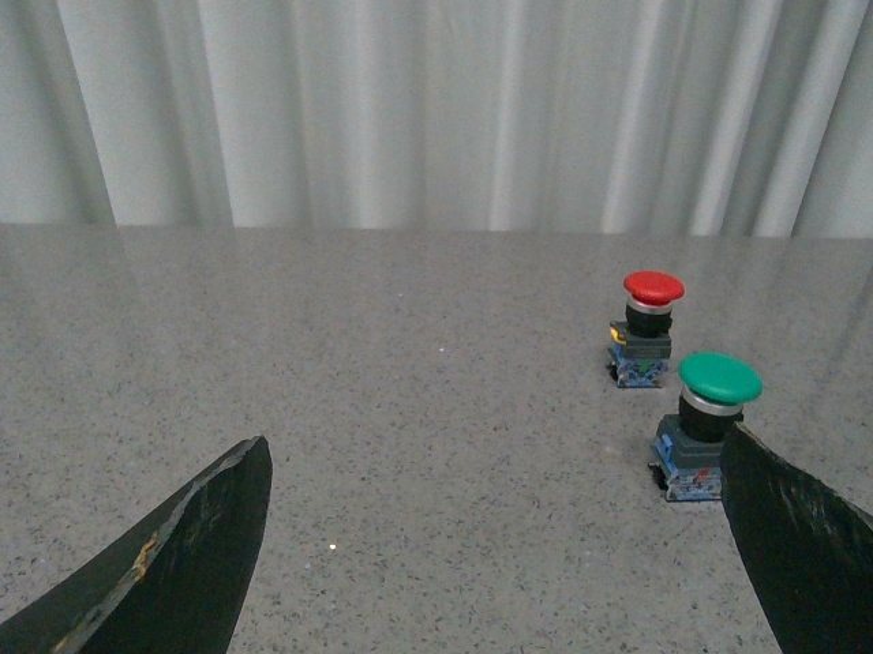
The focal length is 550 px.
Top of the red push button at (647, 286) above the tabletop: 3.1 in
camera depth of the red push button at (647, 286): 14.2 in
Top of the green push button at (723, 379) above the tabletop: 3.0 in
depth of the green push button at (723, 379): 10.6 in
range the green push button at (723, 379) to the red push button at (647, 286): 4.1 in
